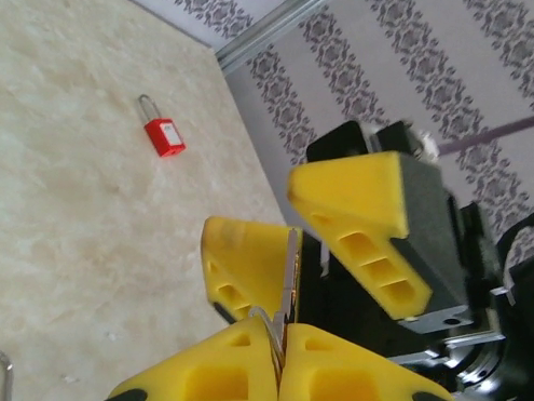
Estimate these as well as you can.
Suppose the padlock gets nudged to the left in the picture; would it end up more centred?
Options: yes | no
Answer: no
When the padlock is dragged toward the photo's centre, which side of it trails, left or right?
Options: right | left
Answer: left
